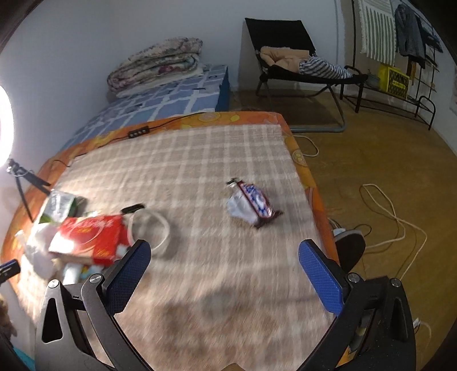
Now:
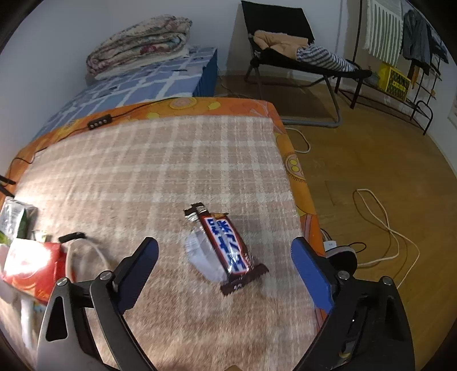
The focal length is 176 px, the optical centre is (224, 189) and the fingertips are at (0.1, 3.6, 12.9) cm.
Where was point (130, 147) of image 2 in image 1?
[174, 149]
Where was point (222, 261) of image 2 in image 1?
[254, 209]
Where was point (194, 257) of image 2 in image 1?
[233, 213]
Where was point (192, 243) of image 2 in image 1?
[231, 204]
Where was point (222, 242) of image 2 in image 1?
[253, 197]
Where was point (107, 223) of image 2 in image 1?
[163, 199]
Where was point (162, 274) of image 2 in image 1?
[210, 226]
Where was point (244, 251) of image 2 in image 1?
[267, 203]
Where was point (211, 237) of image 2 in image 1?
[246, 195]
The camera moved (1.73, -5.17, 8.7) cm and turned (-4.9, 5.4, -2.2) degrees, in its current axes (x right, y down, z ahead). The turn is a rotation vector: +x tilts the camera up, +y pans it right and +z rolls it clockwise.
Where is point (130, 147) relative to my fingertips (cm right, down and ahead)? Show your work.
Same point in image 1: (174, 149)
Lens distortion: too large to triangulate
Depth by eye ≈ 25.1 cm
Right of the camera ≈ -15.3 cm
Down from the camera ≈ -6.9 cm
From the fingertips = (right, down, depth) − fingertips = (-15.3, -6.9, 25.1) − (0.1, 3.6, 12.9) = (-15.4, -10.5, 12.2) cm
Between the fingers? no
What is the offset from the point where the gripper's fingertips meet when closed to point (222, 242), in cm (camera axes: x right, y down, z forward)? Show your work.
Same point in image 1: (253, 197)
Lens distortion: small
Without the rotation = (253, 197) rotated by (4.9, -5.4, 2.2) degrees = (236, 183)
Disparity in y = 183 − 242 = -59 px
Pixels from centre = 183 − 189 = -6 px
Depth = (focal length × move down − pixels from centre × move ahead) ÷ disparity = (176 × (-5.17) − (-6) × 8.7) ÷ (-59) = (-909.92 − (-52.2)) ÷ (-59) = -857.72 ÷ (-59) = 14.5 cm
Right of the camera = (x − centre x) × depth ÷ focal length = (222 − 224) × 14.5 ÷ 176 = -0.2 cm
Down from the camera = (y − centre y) × depth ÷ focal length = (242 − 189) × 14.5 ÷ 176 = 4.4 cm
From the fingertips = (right, down, depth) − fingertips = (-0.2, 4.4, 14.5) − (0.1, 3.6, 12.9) = (-0.3, 0.8, 1.6) cm
Between the fingers? maybe
